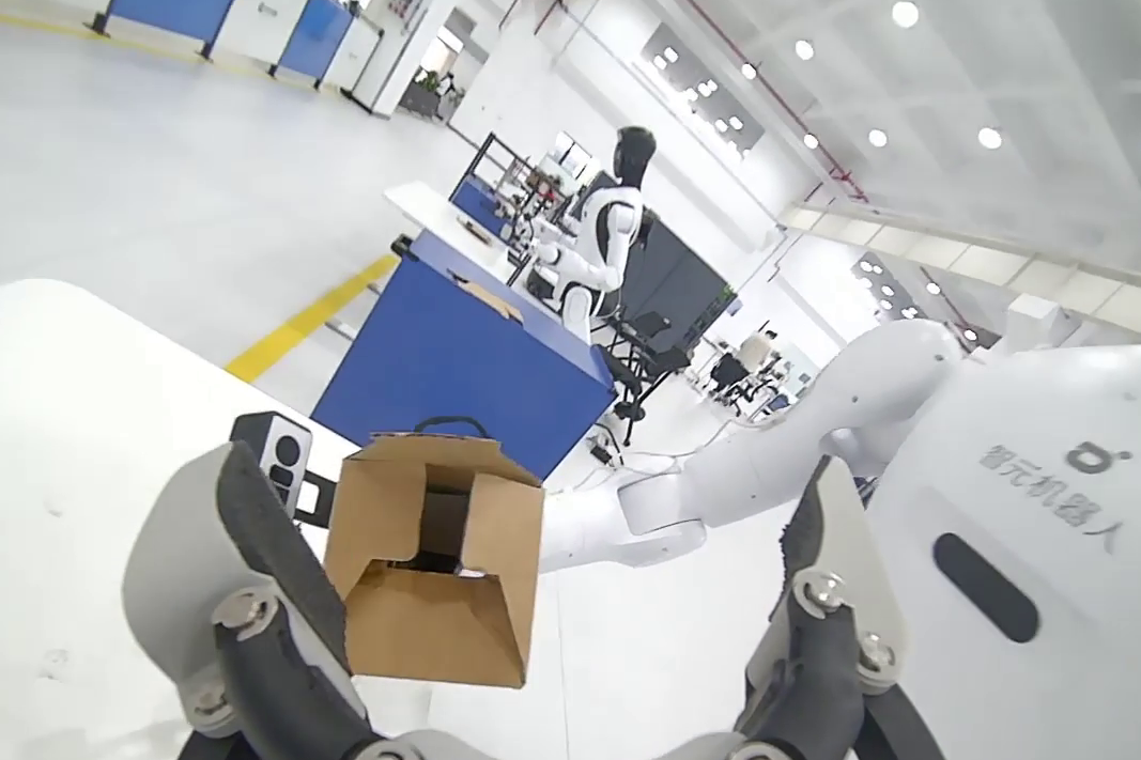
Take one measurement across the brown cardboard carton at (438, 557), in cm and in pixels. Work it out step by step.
Actual size ~ 7.9 cm
Edge pixels: (326, 548), (537, 566)
Size in the image = sqrt((537 - 326)**2 + (566 - 548)**2) = 212 px
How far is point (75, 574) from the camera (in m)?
0.378
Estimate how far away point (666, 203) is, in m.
6.310
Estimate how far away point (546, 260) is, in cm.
226.8
